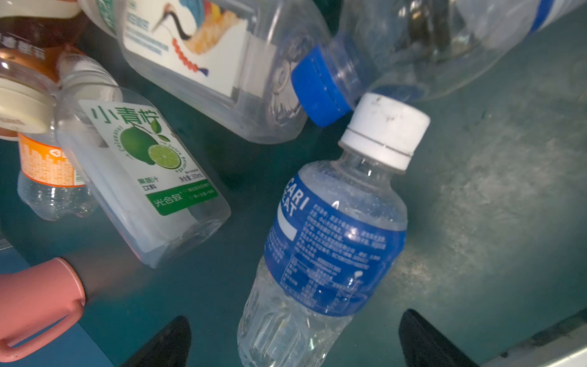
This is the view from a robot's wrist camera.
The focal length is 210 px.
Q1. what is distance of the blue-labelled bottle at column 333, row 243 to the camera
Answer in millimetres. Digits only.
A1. 88

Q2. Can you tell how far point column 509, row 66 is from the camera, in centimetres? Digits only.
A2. 10.2

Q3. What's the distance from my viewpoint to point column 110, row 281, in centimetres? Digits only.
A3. 30.8

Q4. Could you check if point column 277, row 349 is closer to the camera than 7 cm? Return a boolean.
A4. false

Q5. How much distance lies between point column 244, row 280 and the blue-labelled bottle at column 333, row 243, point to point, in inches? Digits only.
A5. 5.5

